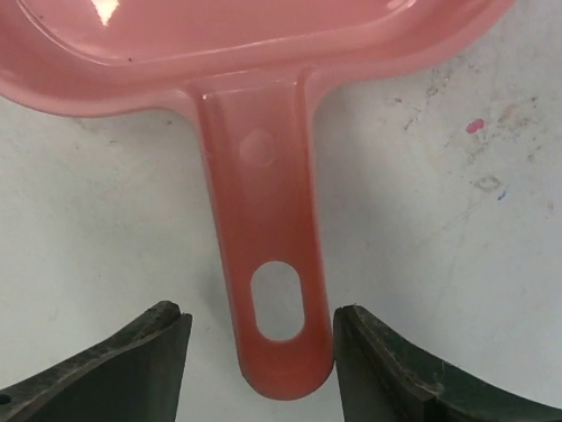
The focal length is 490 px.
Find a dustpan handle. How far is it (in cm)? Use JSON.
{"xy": [252, 119], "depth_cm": 11.4}
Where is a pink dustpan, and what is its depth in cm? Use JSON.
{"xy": [230, 55], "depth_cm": 13.0}
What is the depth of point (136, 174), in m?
0.150
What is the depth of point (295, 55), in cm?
12.6
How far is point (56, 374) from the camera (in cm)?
9.0
